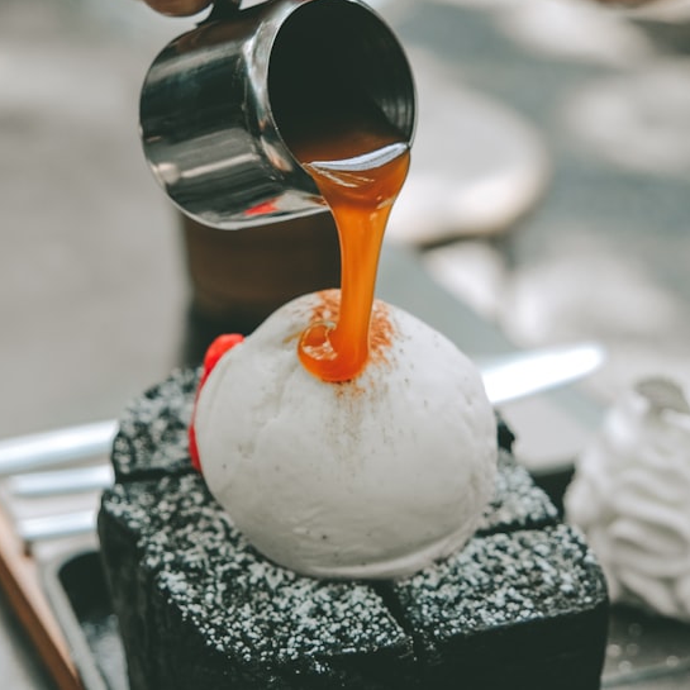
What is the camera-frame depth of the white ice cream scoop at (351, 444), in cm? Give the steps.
Edges: (193, 431), (497, 431)
Physical size across the view ≈ 6.1 cm
Size in the image = 497 - 193 = 304 px
Focal length ≈ 2240 px
Distance from the camera = focal length × physical size / size in the image = 2240 × 6.1 / 304 = 44.9 cm
